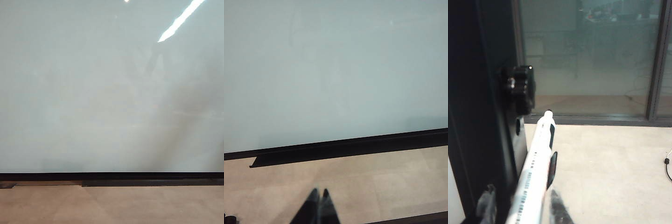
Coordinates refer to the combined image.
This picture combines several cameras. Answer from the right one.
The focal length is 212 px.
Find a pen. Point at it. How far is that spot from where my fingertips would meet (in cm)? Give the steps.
Where the fingertips would meet: pixel (522, 193), depth ≈ 9.6 cm
Pen: pixel (534, 173), depth ≈ 10.5 cm
Ahead = object depth - fingertip depth = 10.5 - 9.6 = 0.9 cm
Right of the fingertips ≈ 0.5 cm
Down from the fingertips ≈ -0.7 cm
Straight-line distance = sqrt(ahead^2 + right^2 + down^2) = sqrt(0.9^2 + 0.5^2 + (-0.7)^2) = 1.2 cm
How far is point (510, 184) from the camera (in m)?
0.105
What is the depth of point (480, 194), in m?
0.107
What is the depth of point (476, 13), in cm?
7.1
